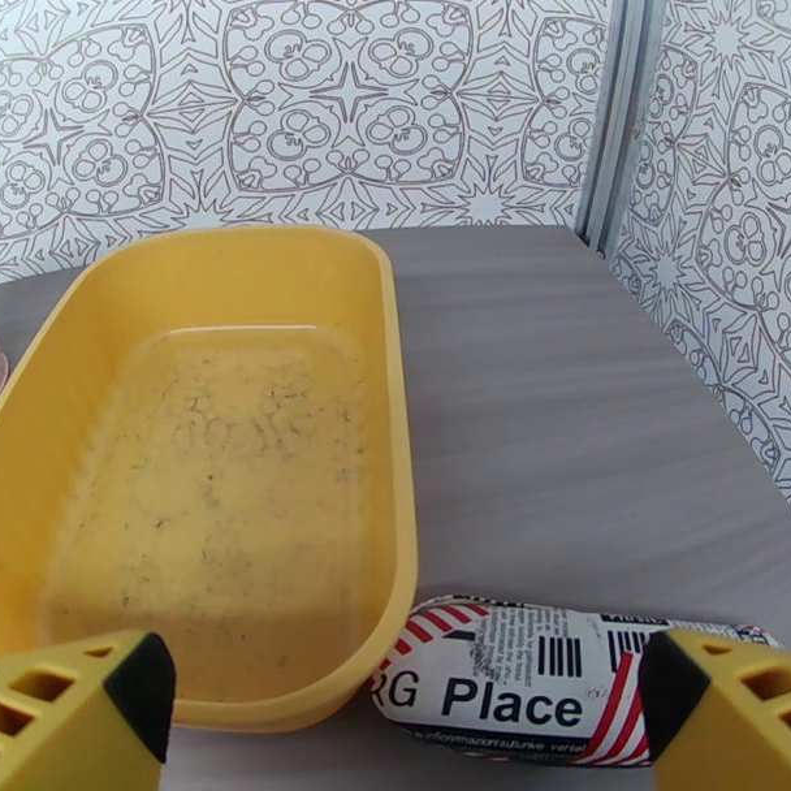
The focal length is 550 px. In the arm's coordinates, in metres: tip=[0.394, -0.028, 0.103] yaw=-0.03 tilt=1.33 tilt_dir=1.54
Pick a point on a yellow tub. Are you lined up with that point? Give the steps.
Yellow tub: pixel (212, 480)
Where the gripper would land if lowered vertically: (420, 744)
Error right in the picture ≈ -0.089 m
Error up in the picture ≈ 0.110 m
Picture right, in the arm's axes = (cos(yaw), sin(yaw)) = (cos(-0.03), sin(-0.03)) = (1.000, -0.030)
Picture up, in the arm's axes = (-sin(yaw), cos(yaw)) = (0.030, 1.000)
Move = error right · picture right + error up · picture up = -0.089 · (1.000, -0.030) + 0.110 · (0.030, 1.000) = (-0.086, 0.113) m
New position = tip + move = (0.394, -0.028) + (-0.086, 0.113) = (0.308, 0.085) m
Distance to move = √((-0.086)² + 0.113²) = 0.142 m
Lined up (within 0.02 m)? 0.142 ≥ 0.02, so no
